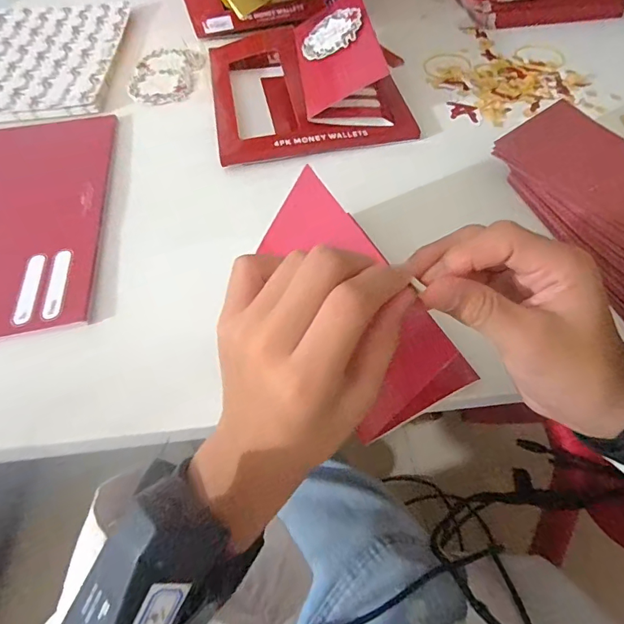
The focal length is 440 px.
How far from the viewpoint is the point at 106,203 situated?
39.6cm

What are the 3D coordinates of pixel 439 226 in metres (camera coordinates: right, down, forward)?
(0.112, -0.076, 0.378)

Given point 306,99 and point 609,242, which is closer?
point 609,242

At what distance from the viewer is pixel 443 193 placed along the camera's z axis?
38.4cm

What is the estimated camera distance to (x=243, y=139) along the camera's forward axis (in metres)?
0.421

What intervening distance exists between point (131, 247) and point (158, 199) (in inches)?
2.11

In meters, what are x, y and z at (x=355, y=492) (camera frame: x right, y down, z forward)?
(0.040, 0.164, 0.418)

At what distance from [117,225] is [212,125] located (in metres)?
0.140

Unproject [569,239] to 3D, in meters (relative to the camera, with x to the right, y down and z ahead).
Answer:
(0.200, -0.057, 0.331)

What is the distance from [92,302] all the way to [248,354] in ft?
0.722

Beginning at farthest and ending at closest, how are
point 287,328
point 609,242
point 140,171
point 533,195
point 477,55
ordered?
point 477,55 → point 140,171 → point 533,195 → point 609,242 → point 287,328

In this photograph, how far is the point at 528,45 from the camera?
52.7 cm

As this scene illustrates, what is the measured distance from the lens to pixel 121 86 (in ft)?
1.642

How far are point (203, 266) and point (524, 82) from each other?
16.09 inches

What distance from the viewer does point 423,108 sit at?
0.458 metres

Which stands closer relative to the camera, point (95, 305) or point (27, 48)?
point (95, 305)

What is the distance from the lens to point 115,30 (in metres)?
0.565

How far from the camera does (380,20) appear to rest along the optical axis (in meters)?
0.587

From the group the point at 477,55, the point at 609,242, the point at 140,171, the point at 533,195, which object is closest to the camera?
the point at 609,242

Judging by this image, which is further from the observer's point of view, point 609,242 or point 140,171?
point 140,171

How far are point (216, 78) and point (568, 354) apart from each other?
18.37 inches

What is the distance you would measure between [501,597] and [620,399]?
0.286m

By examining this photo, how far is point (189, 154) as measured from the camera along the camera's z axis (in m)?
0.416
